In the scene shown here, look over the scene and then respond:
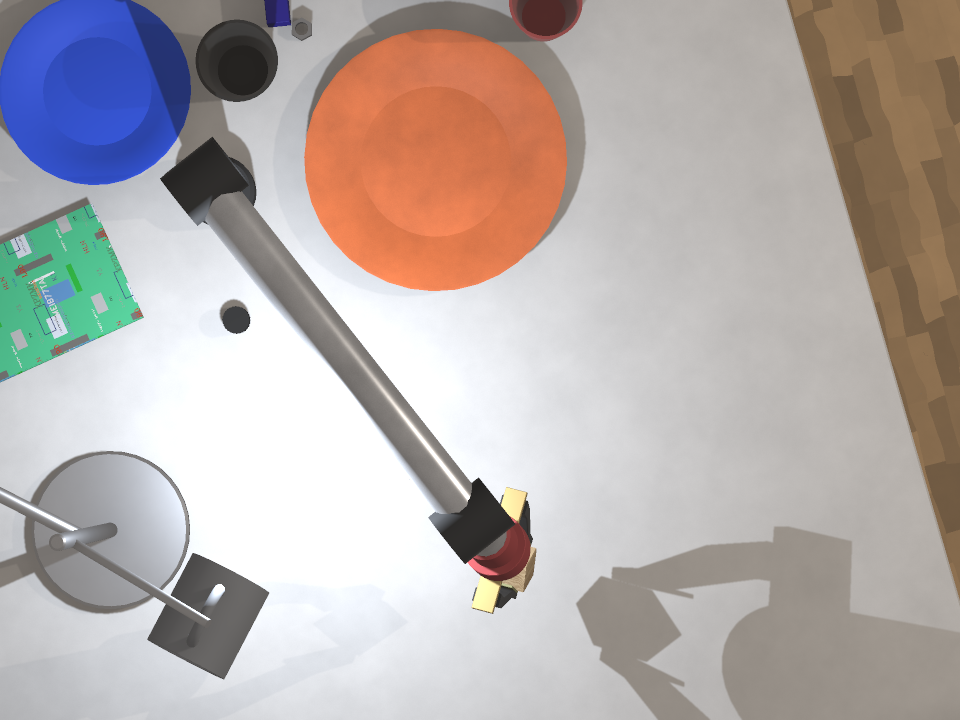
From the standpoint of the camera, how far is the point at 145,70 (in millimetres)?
3328

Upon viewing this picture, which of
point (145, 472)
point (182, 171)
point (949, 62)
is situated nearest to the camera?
point (182, 171)

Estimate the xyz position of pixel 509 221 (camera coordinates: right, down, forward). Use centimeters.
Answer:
(2.9, -13.5, 331.8)

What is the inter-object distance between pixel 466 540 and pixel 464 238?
1.527ft

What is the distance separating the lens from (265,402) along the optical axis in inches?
130.87

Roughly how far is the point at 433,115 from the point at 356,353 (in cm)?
46.6

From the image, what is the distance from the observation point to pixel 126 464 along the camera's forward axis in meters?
3.31

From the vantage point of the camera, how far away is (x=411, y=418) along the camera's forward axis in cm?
294.2

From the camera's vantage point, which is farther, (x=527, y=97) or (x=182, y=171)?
(x=527, y=97)

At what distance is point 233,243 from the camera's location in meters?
2.91

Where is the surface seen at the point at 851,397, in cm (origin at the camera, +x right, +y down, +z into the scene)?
(36.4, 3.7, 332.4)

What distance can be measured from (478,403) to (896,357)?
2.716 ft

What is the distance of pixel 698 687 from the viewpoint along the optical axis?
331.7 cm

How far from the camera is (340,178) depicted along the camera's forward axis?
3.32 m

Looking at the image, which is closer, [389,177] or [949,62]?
[389,177]

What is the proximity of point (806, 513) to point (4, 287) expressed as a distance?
81.5 cm

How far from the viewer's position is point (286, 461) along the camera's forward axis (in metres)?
3.32
